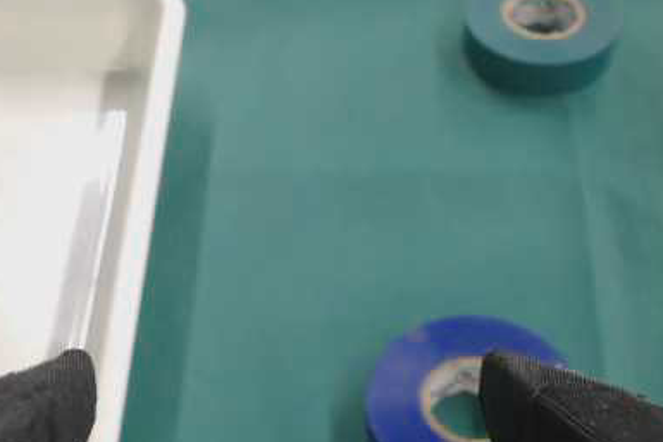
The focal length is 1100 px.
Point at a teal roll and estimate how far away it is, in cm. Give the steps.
Location: (543, 28)
Endpoints: (467, 32), (617, 32)
Span in the image = 617 - 467 = 150 px
Physical span: about 6.8 cm
Distance = focal length * physical span / span in the image = 1100 * 6.8 / 150 = 49.9 cm
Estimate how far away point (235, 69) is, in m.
0.521
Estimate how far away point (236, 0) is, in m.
0.552
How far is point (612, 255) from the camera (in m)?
0.444
